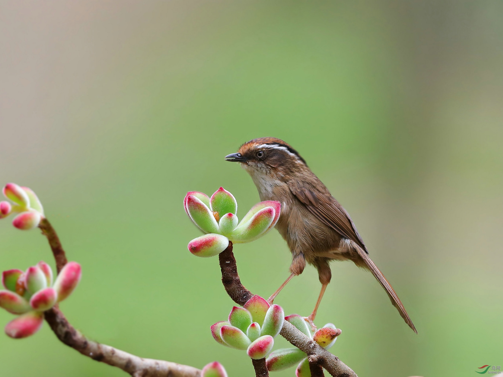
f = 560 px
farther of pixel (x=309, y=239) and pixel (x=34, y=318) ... pixel (x=309, y=239)
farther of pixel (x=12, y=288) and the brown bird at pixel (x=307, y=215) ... brown bird at pixel (x=307, y=215)
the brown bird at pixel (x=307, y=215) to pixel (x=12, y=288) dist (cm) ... 16.8
